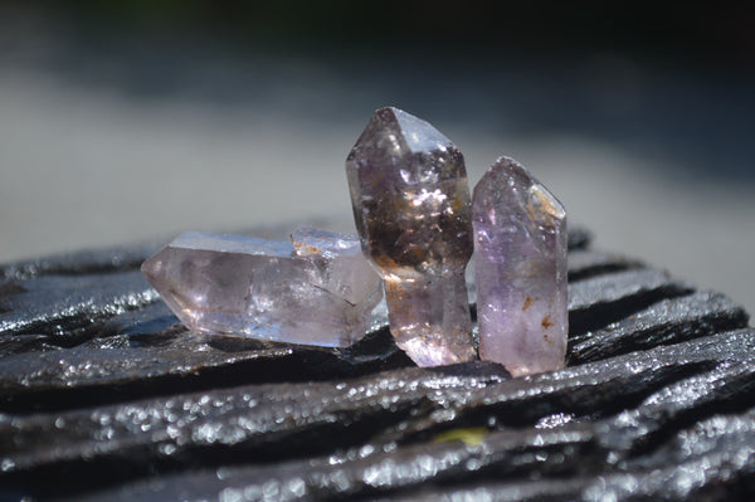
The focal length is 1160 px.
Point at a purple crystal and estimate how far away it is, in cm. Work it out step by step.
Position in the image: (417, 232)
Edge pixels: (391, 108), (442, 362)
Span in pixels = √((442 − 391)² + (362 − 108)²) = 259 px
True span ≈ 3.4 cm
Depth = focal length × true span / span in pixels = 1160 × 3.4 / 259 = 15.2 cm
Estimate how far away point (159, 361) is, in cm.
15.3
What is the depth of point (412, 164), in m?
0.15
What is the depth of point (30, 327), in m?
0.17
